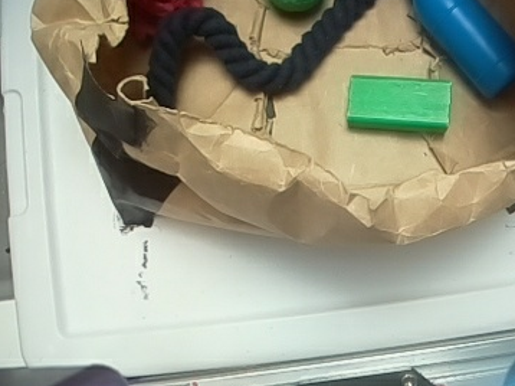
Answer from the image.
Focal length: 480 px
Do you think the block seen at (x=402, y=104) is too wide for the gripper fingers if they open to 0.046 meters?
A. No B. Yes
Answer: A
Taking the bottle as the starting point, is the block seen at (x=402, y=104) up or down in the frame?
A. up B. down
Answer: B
